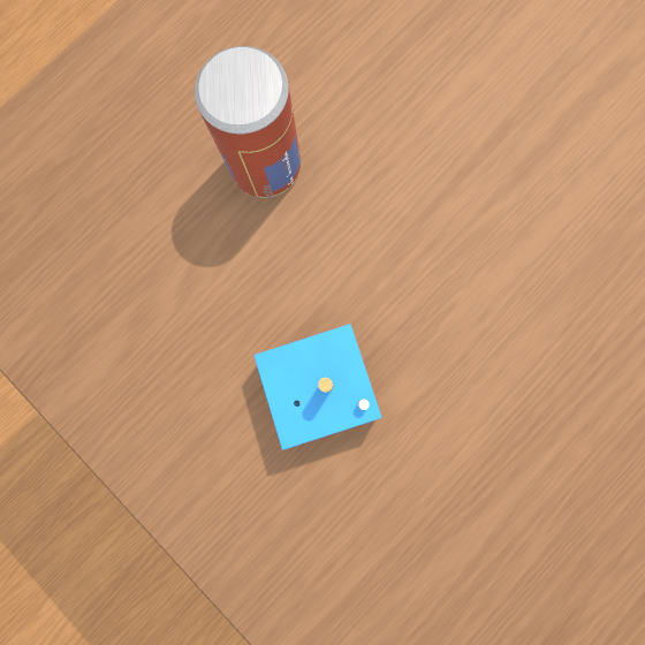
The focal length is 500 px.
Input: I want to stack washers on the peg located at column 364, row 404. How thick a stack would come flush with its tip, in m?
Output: 0.01
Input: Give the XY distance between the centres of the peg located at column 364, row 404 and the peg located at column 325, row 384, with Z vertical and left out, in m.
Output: 0.03
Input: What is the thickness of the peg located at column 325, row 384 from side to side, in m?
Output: 0.01
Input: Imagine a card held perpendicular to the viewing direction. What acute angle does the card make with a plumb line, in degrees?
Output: 82
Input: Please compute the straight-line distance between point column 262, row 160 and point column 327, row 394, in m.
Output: 0.19
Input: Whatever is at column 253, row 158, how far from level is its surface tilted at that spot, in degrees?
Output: 90
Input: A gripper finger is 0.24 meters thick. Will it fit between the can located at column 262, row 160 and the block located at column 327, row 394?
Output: No
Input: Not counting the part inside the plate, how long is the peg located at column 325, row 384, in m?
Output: 0.04
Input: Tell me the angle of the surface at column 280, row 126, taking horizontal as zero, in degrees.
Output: 90
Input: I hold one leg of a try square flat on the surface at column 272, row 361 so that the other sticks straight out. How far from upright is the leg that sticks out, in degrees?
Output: 0
